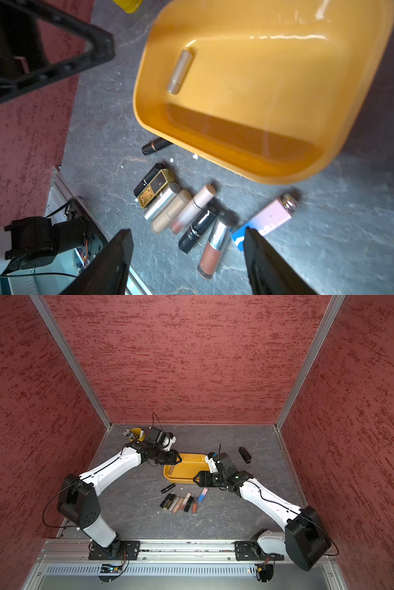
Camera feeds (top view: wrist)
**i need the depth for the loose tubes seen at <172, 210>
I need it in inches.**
Close to 10.1 in.

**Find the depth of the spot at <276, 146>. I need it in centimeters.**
It's 19.9 cm away.

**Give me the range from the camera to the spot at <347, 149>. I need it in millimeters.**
Around 170 mm.

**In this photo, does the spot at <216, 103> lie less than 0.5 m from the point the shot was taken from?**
yes

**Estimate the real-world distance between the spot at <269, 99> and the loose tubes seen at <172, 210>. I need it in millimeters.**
Somewhere around 195 mm.

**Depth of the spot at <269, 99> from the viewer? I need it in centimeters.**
The camera is 20.6 cm from the spot at <269, 99>.

